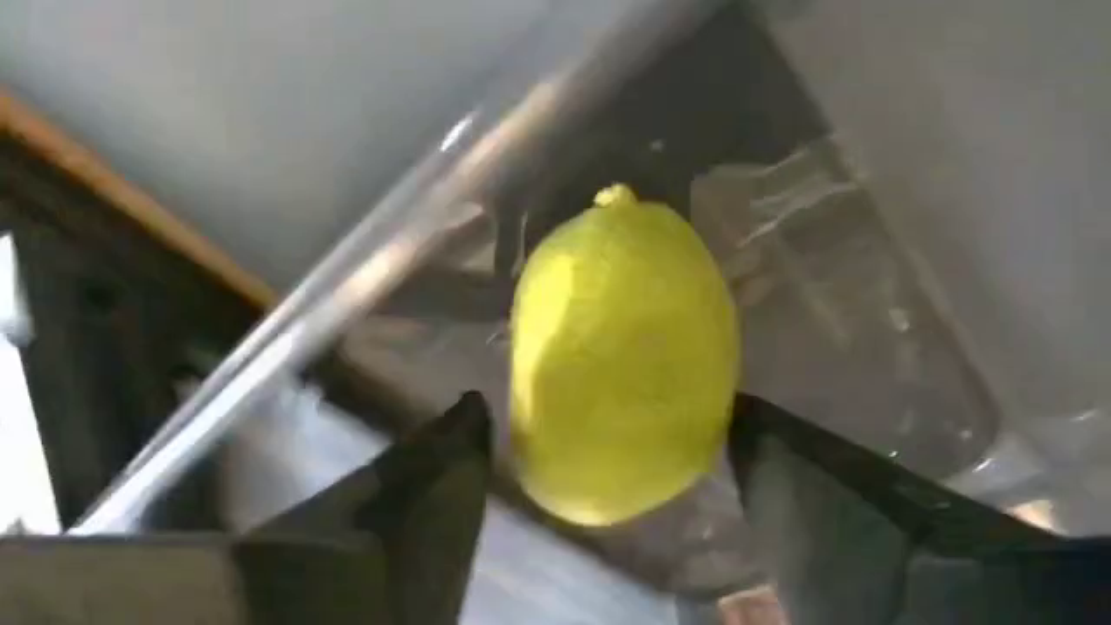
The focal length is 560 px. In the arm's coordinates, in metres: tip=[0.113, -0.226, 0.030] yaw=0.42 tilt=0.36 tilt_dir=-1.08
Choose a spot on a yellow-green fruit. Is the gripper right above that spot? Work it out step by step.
Yellow-green fruit: at (620, 355)
Where the gripper would land: (612, 416)
Offset right in the image ≈ -0.001 m
Offset up in the image ≈ 0.024 m
Image right, in the arm's axes = (cos(yaw), sin(yaw)) = (cos(0.42), sin(0.42)) = (0.913, 0.408)
Image up, in the arm's axes = (-sin(yaw), cos(yaw)) = (-0.408, 0.913)
Move = offset right × image right + offset up × image up = -0.001 × (0.913, 0.408) + 0.024 × (-0.408, 0.913) = (-0.011, 0.022) m
Goal = tip + move = (0.113, -0.226) + (-0.011, 0.022) = (0.102, -0.204) m
Length of the move = √((-0.011)² + 0.022²) = 0.025 m
Lined up (within 0.02 m)? 0.025 ≥ 0.02, so no
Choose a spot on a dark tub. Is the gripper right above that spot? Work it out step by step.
Dark tub: at (868, 330)
Where the gripper would land: (612, 416)
Offset right in the image ≈ 0.076 m
Offset up in the image ≈ -0.017 m, after correcting for the viewing angle (in raw pixels, the point is above the landing spot)
Image right, in the arm's axes = (cos(yaw), sin(yaw)) = (cos(0.42), sin(0.42)) = (0.913, 0.408)
Image up, in the arm's axes = (-sin(yaw), cos(yaw)) = (-0.408, 0.913)
Move = offset right × image right + offset up × image up = 0.076 × (0.913, 0.408) + (-0.017) × (-0.408, 0.913) = (0.076, 0.015) m
Goal = tip + move = (0.113, -0.226) + (0.076, 0.015) = (0.189, -0.211) m
Length of the move = √(0.076² + 0.015²) = 0.077 m
Lined up (within 0.02 m)? 0.077 ≥ 0.02, so no
